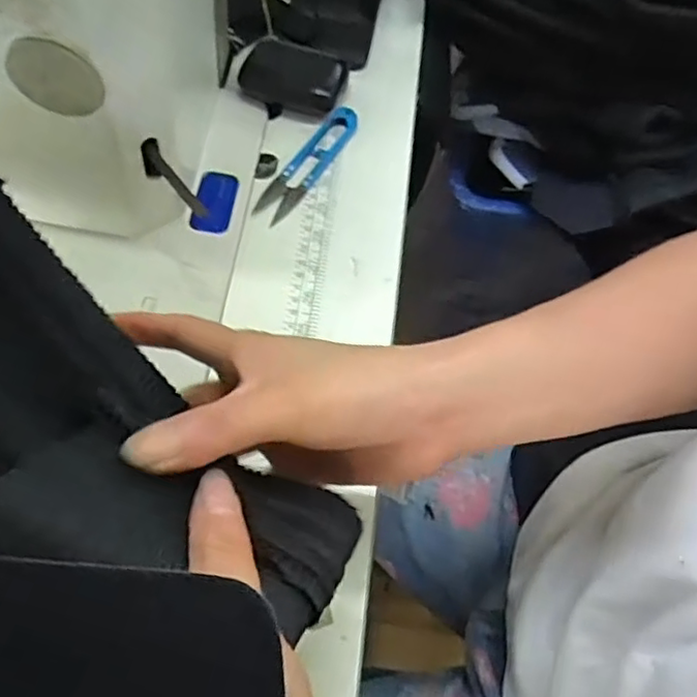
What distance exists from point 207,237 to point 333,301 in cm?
10.4

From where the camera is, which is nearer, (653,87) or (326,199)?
(326,199)

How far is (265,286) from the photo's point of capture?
0.458 metres

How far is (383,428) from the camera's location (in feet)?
0.827

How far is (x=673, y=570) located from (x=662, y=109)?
46.9 centimetres

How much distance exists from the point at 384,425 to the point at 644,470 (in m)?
0.263

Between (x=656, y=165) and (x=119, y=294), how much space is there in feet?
1.523

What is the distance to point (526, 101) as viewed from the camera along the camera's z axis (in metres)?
0.654

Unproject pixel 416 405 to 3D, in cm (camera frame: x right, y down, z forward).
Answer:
(2.6, 2.2, 25.2)

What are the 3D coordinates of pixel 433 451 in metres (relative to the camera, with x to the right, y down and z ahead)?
(0.035, 0.042, 0.268)

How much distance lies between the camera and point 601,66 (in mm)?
566

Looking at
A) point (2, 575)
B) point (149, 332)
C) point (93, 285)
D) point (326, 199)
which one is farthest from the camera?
point (326, 199)

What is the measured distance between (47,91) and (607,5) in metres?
0.420

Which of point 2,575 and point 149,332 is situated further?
point 149,332

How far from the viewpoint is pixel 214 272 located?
0.464 meters

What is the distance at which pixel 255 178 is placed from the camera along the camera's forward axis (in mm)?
502

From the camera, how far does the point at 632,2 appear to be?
19.96 inches

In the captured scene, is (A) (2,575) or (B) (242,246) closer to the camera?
(A) (2,575)

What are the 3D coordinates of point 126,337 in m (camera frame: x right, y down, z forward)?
(-0.105, -0.005, 0.310)

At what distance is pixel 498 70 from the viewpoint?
633 millimetres

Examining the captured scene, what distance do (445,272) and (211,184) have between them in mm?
447

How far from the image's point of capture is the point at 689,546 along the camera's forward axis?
9.64 inches

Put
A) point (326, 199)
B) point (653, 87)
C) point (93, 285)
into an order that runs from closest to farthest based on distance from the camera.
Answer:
point (93, 285) < point (326, 199) < point (653, 87)
